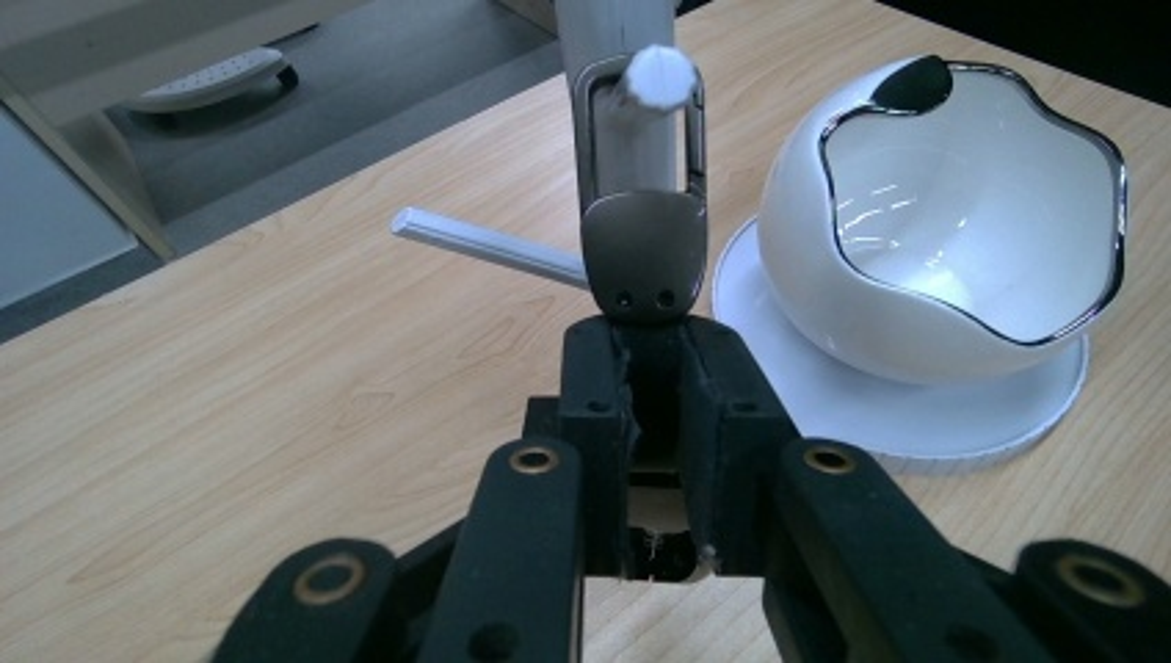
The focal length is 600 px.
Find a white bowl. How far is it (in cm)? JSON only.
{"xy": [945, 200], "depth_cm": 28.0}
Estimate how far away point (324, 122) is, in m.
1.54
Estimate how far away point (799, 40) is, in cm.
46.3
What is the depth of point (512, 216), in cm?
37.4
